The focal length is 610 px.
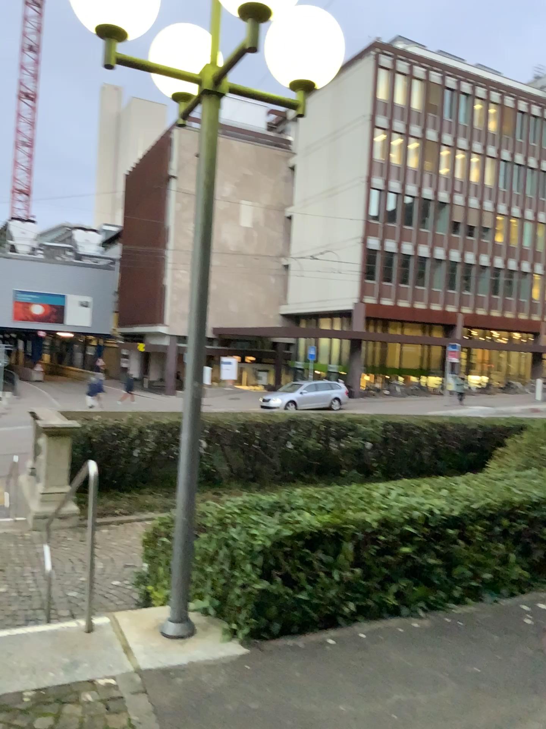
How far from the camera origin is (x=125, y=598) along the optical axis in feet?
13.0

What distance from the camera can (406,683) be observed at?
320 centimetres

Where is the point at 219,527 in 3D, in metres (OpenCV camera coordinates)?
(-0.37, 1.18, 4.21)

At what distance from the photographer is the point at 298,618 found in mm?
3633

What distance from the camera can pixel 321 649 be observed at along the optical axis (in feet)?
11.5

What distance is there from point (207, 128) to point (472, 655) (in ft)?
11.4

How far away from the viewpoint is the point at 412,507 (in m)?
4.34

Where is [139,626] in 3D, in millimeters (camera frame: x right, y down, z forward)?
(-785, 1597, 3584)

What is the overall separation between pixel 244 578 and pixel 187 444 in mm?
947

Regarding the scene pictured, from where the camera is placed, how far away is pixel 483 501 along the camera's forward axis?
4.55m

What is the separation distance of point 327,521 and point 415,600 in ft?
2.76

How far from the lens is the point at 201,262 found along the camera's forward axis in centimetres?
351

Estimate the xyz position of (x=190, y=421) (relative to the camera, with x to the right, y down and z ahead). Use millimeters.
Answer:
(-471, 375, 3500)

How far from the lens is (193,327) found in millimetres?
3422

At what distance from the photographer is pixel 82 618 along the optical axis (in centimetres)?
365

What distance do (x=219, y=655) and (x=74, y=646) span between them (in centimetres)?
79
